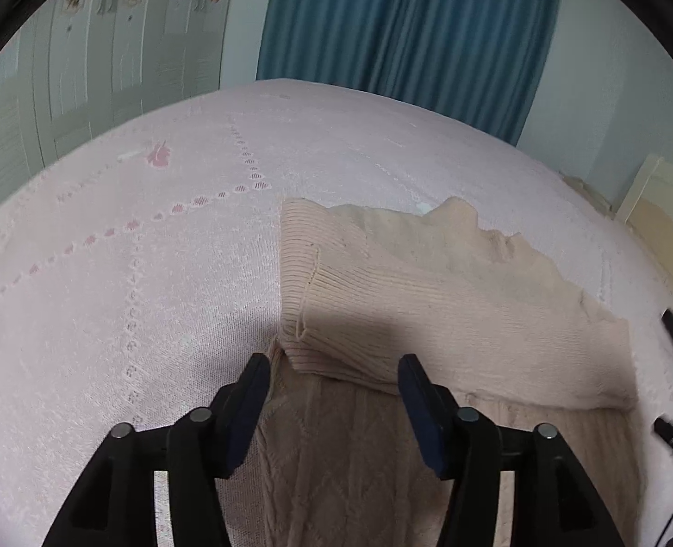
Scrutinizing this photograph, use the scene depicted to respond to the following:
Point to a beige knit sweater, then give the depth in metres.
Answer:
[431,290], 0.190 metres

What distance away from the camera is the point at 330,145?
1.436ft

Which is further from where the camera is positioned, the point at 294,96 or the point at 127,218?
the point at 294,96

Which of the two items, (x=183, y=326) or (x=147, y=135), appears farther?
(x=147, y=135)

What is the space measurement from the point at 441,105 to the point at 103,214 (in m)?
1.936

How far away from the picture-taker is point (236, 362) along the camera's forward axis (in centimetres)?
15.1

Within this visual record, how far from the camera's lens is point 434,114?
3.453ft

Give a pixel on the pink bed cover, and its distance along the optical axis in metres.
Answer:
[107,267], 0.178 metres

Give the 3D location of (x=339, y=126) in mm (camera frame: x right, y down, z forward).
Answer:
(8, -312, 547)

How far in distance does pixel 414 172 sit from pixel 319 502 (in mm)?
437

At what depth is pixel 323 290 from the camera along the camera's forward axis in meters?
0.166

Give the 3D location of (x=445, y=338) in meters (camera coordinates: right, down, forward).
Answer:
(0.069, 0.041, 0.168)

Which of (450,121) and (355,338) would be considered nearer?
(355,338)

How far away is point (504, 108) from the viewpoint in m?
1.422

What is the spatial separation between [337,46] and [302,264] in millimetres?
1936

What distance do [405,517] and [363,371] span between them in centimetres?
8.2

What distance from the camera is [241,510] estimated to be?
92 mm

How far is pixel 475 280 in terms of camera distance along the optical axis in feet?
0.759

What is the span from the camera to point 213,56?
1.501m
